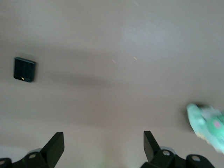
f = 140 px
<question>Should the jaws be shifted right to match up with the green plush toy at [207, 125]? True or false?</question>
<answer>true</answer>
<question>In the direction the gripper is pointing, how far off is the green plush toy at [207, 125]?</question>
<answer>roughly 10.2 inches</answer>
